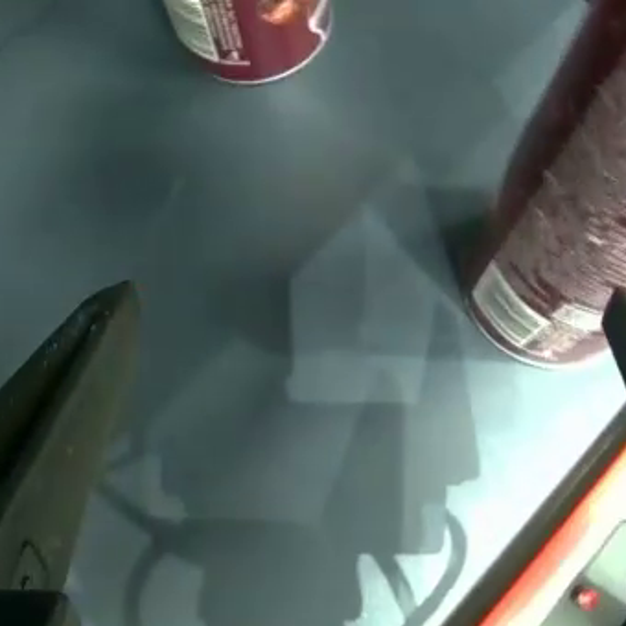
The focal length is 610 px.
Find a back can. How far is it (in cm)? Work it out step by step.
Pixel: (251, 28)
Opposite edges: (179, 42), (326, 42)
Size in pixels = 326 - 179 = 147 px
True size ≈ 5.9 cm
Depth = focal length · true size / size in pixels = 610 · 5.9 / 147 = 24.5 cm
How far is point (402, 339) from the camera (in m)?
0.22
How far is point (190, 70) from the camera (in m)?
0.25
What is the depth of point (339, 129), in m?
0.24
